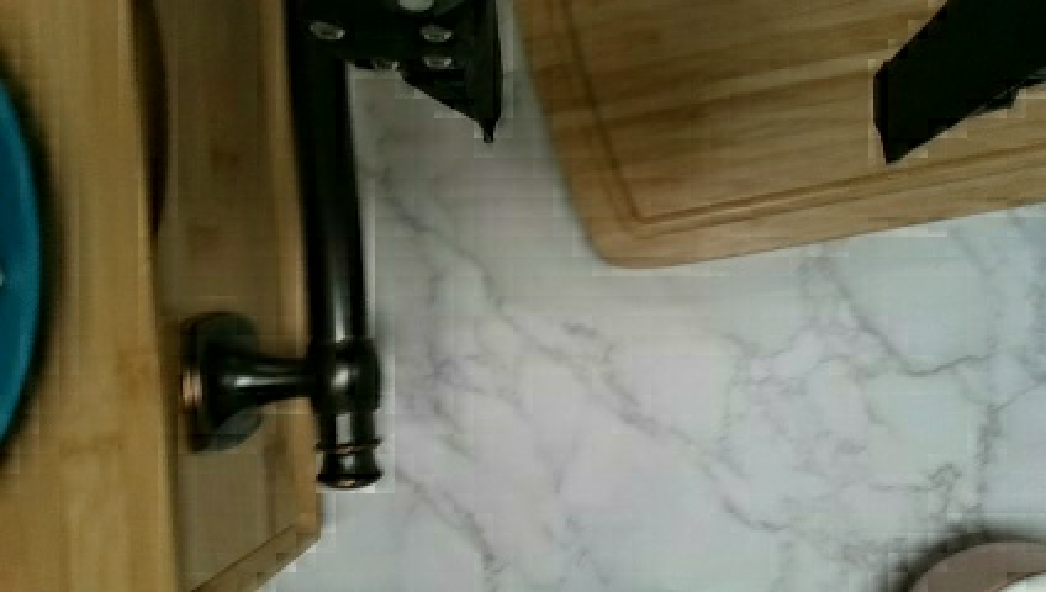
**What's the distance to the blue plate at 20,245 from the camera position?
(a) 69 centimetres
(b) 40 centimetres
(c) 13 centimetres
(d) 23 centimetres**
(d) 23 centimetres

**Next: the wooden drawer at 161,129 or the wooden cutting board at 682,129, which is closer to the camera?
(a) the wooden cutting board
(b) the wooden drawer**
(b) the wooden drawer

